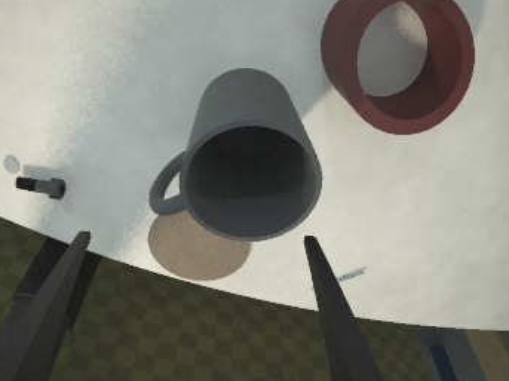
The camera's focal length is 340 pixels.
[request] Of the roll of tape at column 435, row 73 and the mug, which do my fingertips lie closer to?
Options: the roll of tape | the mug
[reply] the mug
[request] What advance is still needed to bring the fingertips level with the bolt?
Options: 258 millimetres | 119 millimetres | 55 millimetres | 560 millimetres
[reply] 119 millimetres
[request] Which ways, and how much each, should the gripper shift so its fingertips land on the coaster at column 195, row 249?
Options: left: 13 millimetres, up: 122 millimetres and forward: 123 millimetres | left: 13 millimetres, down: 122 millimetres and forward: 123 millimetres
[reply] left: 13 millimetres, down: 122 millimetres and forward: 123 millimetres
[request] Is the TCP nearer the surface at column 21, row 217 or the surface at column 135, row 12?
Options: the surface at column 135, row 12 | the surface at column 21, row 217
[reply] the surface at column 135, row 12
